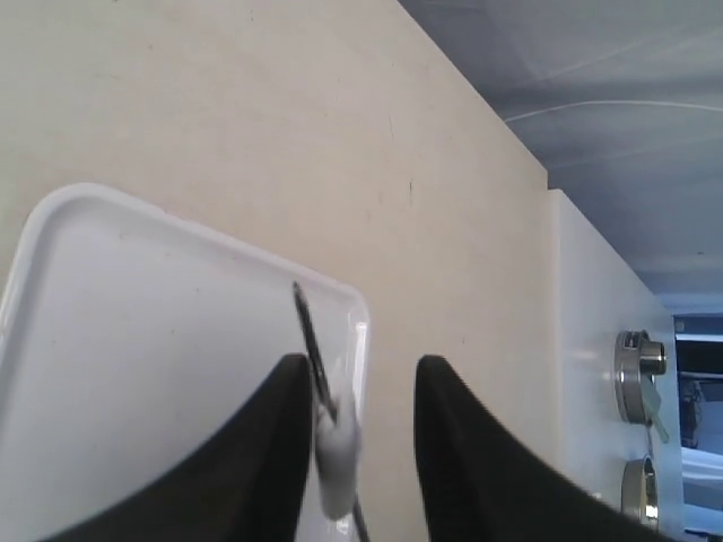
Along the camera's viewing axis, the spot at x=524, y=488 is 7 centimetres out.
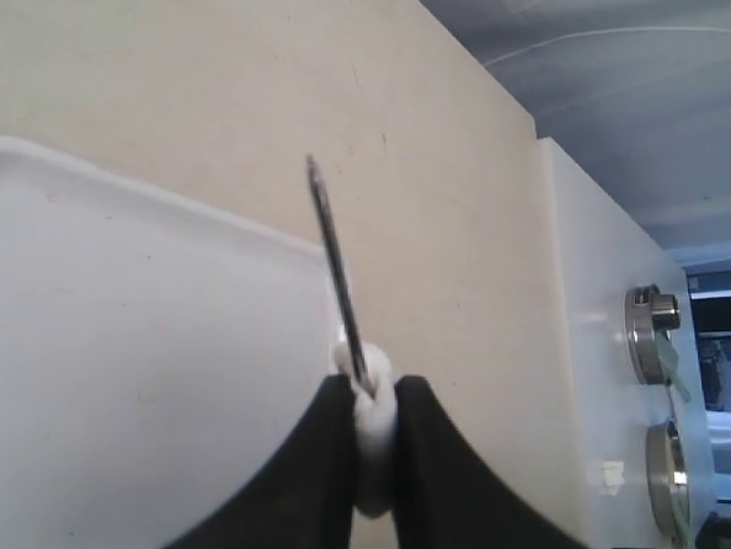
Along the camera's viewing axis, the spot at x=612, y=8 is 80 centimetres out.
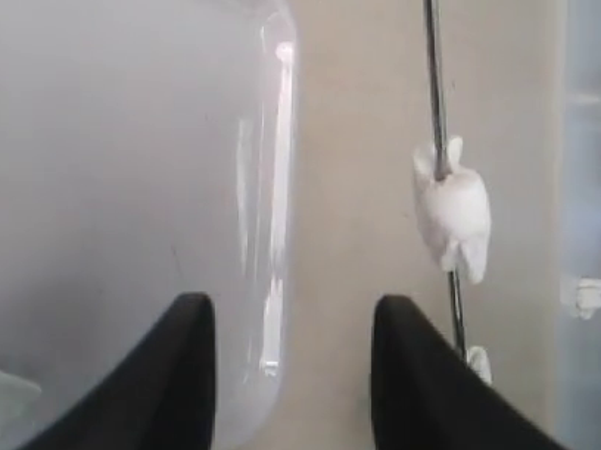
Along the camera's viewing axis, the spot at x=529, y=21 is 68 centimetres out.
